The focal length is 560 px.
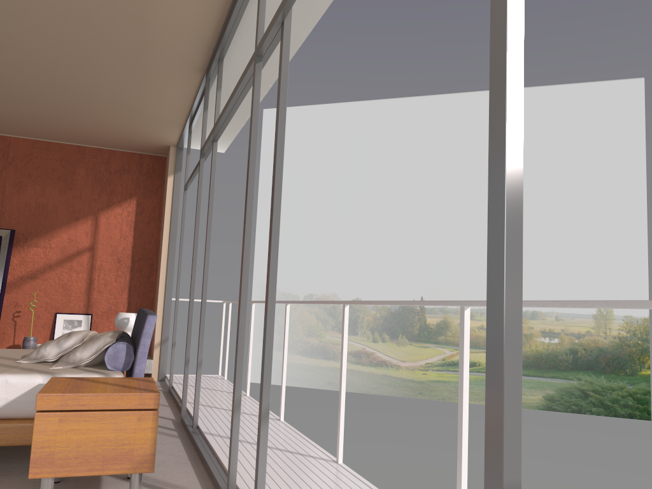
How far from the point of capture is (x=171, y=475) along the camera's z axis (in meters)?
3.36

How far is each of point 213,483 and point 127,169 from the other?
5861mm

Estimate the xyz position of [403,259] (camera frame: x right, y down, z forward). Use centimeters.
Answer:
(324, 63, 2368)

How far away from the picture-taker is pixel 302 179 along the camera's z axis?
2568 cm

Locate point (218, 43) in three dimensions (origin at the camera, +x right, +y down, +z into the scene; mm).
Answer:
(-878, -1634, 4593)

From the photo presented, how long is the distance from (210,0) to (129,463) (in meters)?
3.07

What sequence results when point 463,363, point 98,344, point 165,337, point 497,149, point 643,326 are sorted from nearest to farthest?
point 497,149 < point 463,363 < point 98,344 < point 165,337 < point 643,326

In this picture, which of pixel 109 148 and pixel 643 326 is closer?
pixel 109 148

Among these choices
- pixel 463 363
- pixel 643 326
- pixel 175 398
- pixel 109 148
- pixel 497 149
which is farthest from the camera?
pixel 643 326

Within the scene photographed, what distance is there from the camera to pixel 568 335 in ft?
69.6

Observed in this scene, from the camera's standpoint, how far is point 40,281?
7545 millimetres

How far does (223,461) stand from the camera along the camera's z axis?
3428mm

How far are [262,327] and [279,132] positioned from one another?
2334cm

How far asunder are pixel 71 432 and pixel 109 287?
5.45 m

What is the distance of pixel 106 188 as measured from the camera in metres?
7.94

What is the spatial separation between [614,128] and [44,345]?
22468 mm

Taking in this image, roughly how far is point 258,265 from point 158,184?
17793 mm

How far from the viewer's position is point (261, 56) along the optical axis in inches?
121

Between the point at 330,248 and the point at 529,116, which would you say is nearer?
the point at 529,116

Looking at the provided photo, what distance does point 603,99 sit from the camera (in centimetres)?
2184

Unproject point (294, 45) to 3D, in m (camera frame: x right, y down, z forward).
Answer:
(-0.26, -1.63, 4.63)

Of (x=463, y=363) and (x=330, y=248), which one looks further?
(x=330, y=248)

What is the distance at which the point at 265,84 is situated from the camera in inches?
215
